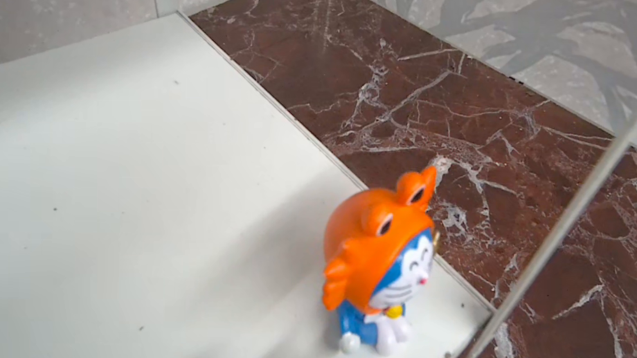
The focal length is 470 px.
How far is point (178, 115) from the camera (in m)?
0.187
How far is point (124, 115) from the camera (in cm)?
18.4
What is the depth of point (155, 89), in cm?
19.6
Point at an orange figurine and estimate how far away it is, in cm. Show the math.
Pixel: (379, 242)
Edges: (326, 259), (432, 261)
Size in the image = sqrt((432 - 326)**2 + (261 - 259)**2) = 106 px
True size ~ 2.6 cm
Distance from the camera = focal length * true size / size in the image = 470 * 2.6 / 106 = 11.5 cm
